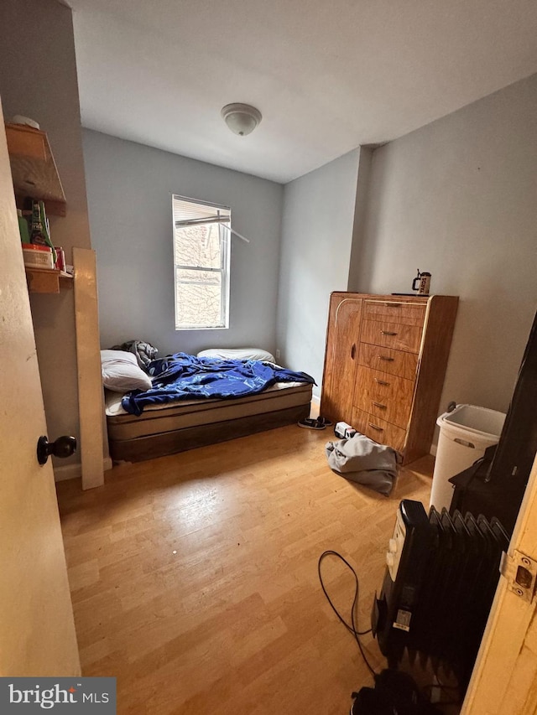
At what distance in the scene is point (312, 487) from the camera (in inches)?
74.2

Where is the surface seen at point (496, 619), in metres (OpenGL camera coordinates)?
(0.37, -0.43, -0.46)

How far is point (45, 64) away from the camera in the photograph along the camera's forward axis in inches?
56.7

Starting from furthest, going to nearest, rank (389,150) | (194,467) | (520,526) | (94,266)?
(389,150) → (194,467) → (94,266) → (520,526)

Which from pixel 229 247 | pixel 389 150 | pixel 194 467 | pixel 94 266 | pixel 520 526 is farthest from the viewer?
pixel 229 247

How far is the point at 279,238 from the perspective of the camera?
394cm

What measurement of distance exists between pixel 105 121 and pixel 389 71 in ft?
7.90

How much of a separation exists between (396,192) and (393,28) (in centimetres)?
117

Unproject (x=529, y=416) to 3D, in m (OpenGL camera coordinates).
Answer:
(1.05, -0.24, -1.13)

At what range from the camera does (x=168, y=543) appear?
4.68ft

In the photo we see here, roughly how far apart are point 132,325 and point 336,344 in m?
2.32

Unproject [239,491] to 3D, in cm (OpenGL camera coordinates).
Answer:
(-19, -87, -181)

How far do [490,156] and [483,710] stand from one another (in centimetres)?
271

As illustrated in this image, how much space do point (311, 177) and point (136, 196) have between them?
6.59 feet

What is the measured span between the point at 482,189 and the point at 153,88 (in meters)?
2.49

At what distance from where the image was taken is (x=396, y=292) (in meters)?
2.58

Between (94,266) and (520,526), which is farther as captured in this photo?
(94,266)

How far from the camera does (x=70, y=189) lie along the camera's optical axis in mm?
1572

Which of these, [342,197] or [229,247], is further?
[229,247]

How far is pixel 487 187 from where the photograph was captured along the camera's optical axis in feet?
6.36

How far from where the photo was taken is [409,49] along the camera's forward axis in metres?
1.59

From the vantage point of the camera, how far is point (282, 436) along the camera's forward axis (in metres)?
2.54

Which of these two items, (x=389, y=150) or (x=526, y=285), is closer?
(x=526, y=285)
